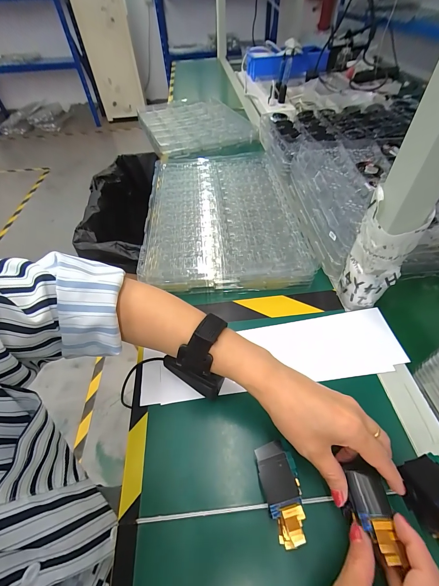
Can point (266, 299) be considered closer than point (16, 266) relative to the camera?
No

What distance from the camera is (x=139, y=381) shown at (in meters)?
0.334

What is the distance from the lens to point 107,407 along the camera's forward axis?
1.051 m

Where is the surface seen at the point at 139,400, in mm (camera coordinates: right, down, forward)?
(-97, 129, 319)

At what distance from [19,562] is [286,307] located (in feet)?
1.196

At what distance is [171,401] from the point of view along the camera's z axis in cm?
31.6

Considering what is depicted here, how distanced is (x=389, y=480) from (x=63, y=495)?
285 mm

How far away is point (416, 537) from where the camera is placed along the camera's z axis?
19.1 cm

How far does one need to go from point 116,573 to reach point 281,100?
1205mm

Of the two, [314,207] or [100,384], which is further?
[100,384]

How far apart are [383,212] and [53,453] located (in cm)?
40.6

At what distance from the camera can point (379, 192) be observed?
0.282 metres

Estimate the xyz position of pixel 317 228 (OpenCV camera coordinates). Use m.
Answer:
(0.168, -0.111, 0.453)

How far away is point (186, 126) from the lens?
83.5cm

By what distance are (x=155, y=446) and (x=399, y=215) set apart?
1.176 feet

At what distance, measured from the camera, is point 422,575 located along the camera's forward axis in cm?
17.1

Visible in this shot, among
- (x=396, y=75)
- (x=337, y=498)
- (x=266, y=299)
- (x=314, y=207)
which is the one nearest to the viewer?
(x=337, y=498)

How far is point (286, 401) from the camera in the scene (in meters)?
0.232

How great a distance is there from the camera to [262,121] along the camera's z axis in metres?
0.759

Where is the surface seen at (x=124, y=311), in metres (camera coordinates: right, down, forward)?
(-0.094, 0.018, 0.260)

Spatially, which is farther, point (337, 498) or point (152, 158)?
point (152, 158)

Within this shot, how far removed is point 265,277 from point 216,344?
0.586 ft

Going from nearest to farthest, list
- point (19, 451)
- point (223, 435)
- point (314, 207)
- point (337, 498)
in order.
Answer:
point (19, 451), point (337, 498), point (223, 435), point (314, 207)
